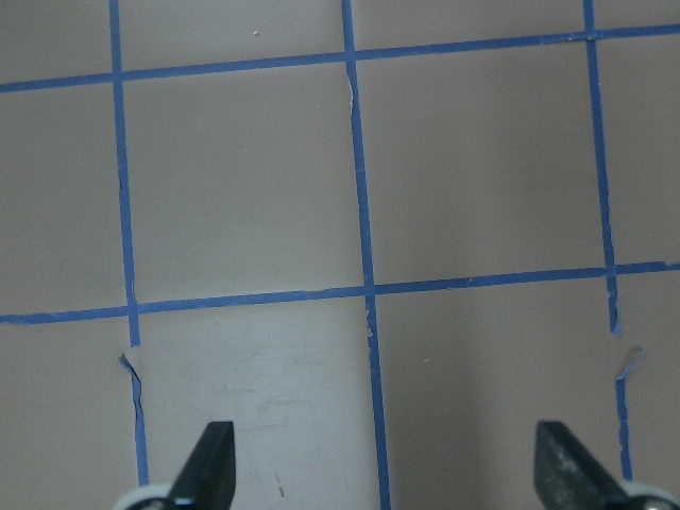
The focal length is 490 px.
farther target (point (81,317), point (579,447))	Point (81,317).
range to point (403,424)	49 centimeters.
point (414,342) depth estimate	50 centimeters.
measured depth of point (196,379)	50 centimeters.
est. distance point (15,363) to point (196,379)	19 centimeters.
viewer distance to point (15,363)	50 centimeters.
